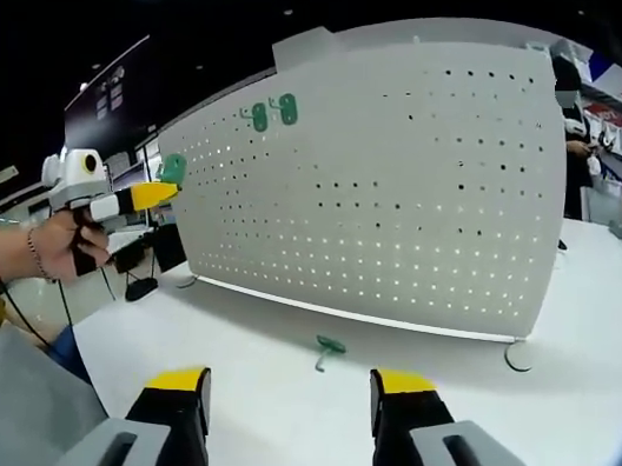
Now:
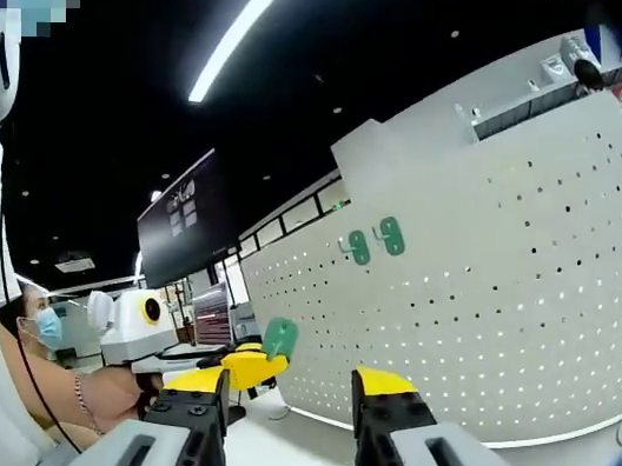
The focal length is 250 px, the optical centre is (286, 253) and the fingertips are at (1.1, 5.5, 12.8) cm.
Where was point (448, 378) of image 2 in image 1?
[346, 259]
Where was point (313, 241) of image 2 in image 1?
[222, 111]
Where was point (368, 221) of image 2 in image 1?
[270, 96]
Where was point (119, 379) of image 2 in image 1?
[61, 219]
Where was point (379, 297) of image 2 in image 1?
[272, 161]
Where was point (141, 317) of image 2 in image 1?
[82, 169]
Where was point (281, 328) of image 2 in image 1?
[175, 163]
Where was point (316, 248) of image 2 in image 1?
[223, 117]
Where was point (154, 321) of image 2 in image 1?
[91, 172]
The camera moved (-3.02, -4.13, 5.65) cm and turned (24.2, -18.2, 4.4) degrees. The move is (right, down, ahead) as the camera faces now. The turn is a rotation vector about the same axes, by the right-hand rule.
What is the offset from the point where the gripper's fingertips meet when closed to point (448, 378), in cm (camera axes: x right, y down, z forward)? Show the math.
Match in image 1: (346, 259)
Lens distortion: too large to triangulate
Depth ≈ 22.8 cm
Right of the camera ≈ 19.6 cm
Down from the camera ≈ 15.1 cm
Offset = (right, down, depth) − fingertips = (19.6, 15.1, 22.8) − (1.1, 5.5, 12.8) = (18.5, 9.6, 10.0) cm
Is that point where the fingertips would close? no
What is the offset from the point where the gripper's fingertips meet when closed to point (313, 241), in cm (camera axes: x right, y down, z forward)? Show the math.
Match in image 1: (222, 111)
Lens distortion: too large to triangulate
Depth ≈ 37.6 cm
Right of the camera = (x − centre x) × depth / focal length = (313 − 286) × 37.6 / 250 = 4.1 cm
Down from the camera = (y − centre y) × depth / focal length = (241 − 253) × 37.6 / 250 = -1.8 cm
Offset = (right, down, depth) − fingertips = (4.1, -1.8, 37.6) − (1.1, 5.5, 12.8) = (3.0, -7.3, 24.8) cm
Is that point where the fingertips would close? no
